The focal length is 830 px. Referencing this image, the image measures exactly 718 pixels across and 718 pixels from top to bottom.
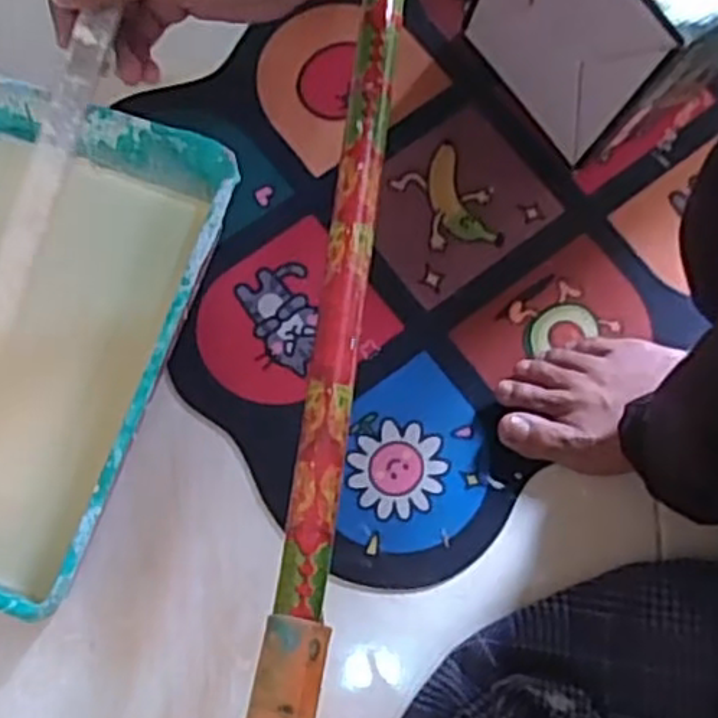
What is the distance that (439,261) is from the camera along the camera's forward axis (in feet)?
1.859

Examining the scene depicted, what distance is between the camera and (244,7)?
41.5 centimetres

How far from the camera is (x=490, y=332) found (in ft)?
1.837

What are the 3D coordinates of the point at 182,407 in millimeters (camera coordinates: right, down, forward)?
(-110, 31, 502)

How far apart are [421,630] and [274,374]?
7.07 inches

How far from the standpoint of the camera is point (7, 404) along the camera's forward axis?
1.496 ft

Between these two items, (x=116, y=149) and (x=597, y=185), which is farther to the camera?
(x=597, y=185)

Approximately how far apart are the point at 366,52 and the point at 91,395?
235 mm

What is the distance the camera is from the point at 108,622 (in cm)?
45.6

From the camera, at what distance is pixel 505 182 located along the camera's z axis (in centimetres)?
59.4

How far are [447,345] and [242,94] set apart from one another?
0.715 feet

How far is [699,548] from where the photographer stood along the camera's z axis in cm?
54.2

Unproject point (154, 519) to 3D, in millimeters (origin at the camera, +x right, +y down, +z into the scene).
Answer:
(-122, 96, 477)

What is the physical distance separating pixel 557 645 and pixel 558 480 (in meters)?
0.099

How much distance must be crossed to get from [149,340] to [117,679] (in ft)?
0.665

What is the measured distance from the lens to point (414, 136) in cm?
59.3

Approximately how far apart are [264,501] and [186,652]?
0.333 feet

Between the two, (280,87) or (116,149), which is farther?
(280,87)

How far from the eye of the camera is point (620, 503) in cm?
54.3

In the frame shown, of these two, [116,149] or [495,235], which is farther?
[495,235]

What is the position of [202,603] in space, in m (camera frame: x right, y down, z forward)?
(-0.092, 0.144, 0.468)
